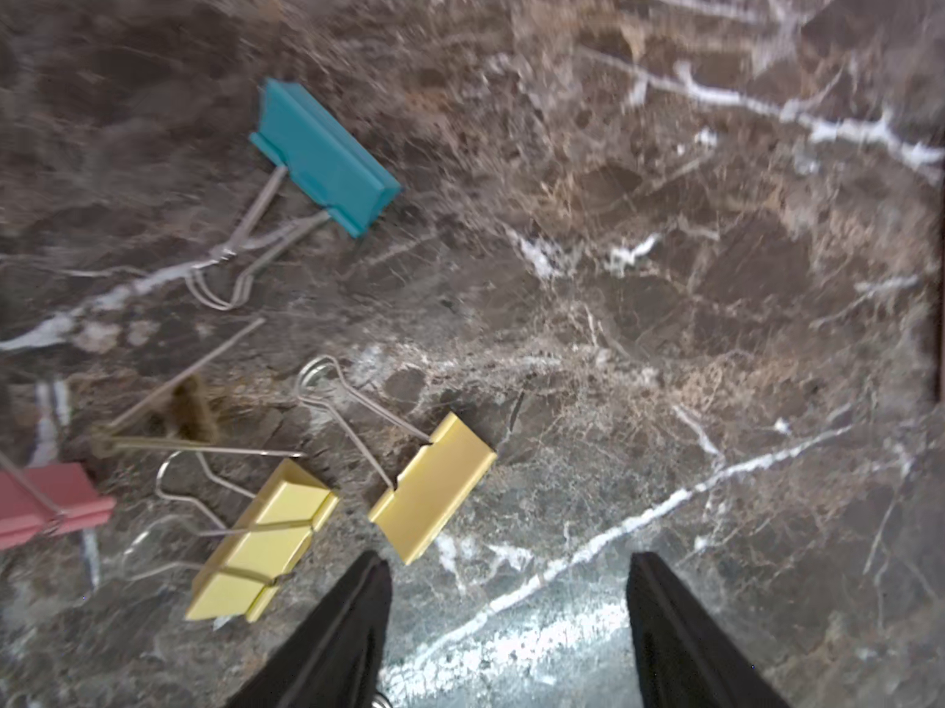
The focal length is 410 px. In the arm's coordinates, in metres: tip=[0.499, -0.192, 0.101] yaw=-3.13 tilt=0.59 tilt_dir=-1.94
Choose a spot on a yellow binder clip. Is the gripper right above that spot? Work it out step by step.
Yellow binder clip: pixel (418, 503)
Going straight down, the gripper lands at: (466, 492)
Offset right in the image ≈ -0.018 m
Offset up in the image ≈ -0.005 m
Image right, in the arm's axes = (cos(yaw), sin(yaw)) = (cos(-3.13), sin(-3.13)) = (-1.000, -0.012)
Image up, in the arm's axes = (-sin(yaw), cos(yaw)) = (0.012, -1.000)
Move = offset right · image right + offset up · image up = -0.018 · (-1.000, -0.012) + (-0.005) · (0.012, -1.000) = (0.018, 0.005) m
Goal = tip + move = (0.499, -0.192) + (0.018, 0.005) = (0.517, -0.187) m
Distance to move = √(0.018² + 0.005²) = 0.019 m
Lined up (within 0.02 m)? 0.019 < 0.02, so yes
